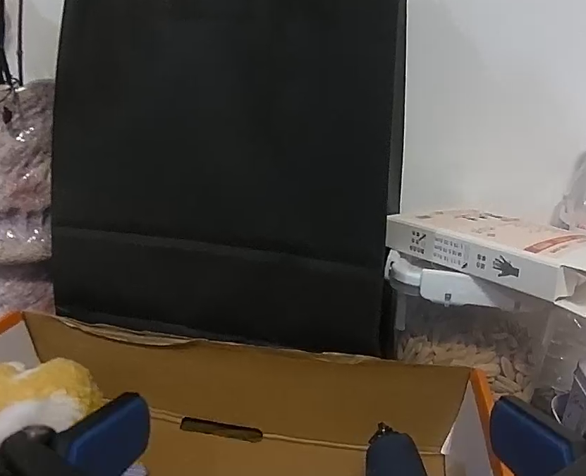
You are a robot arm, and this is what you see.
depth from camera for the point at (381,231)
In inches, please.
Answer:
11.8 inches
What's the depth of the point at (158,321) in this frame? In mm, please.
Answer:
364 millimeters
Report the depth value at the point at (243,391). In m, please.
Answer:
0.334 meters
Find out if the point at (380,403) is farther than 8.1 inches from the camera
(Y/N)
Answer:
Y
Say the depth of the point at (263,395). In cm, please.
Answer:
33.1 centimeters
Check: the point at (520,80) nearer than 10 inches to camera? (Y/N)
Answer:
N
